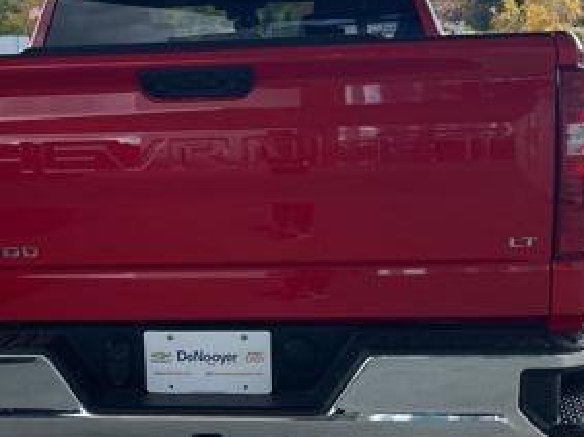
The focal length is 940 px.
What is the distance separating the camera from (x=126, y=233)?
2654 mm

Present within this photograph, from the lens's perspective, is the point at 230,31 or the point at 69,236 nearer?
the point at 69,236

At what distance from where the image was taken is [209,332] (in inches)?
107

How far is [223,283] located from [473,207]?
0.71m

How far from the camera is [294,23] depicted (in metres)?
4.47

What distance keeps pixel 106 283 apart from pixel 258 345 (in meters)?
0.47

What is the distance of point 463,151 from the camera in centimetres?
263

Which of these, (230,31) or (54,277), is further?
(230,31)

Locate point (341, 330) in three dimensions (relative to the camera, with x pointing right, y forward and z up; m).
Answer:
(0.14, 2.75, -0.32)

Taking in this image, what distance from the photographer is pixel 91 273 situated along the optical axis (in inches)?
105

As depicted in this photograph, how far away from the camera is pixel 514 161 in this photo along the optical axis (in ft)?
8.66

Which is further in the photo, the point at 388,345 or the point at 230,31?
the point at 230,31

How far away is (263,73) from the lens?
2.59 meters

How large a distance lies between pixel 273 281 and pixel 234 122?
46cm

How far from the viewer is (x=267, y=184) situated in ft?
8.63

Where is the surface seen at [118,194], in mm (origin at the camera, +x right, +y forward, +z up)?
(-488, 2626, 67)

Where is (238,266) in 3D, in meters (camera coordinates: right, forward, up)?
(-0.15, 2.68, -0.14)

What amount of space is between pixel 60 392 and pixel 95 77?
92cm

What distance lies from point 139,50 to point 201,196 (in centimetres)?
45

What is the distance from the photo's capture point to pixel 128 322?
8.91 feet

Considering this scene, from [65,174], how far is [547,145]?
131 cm
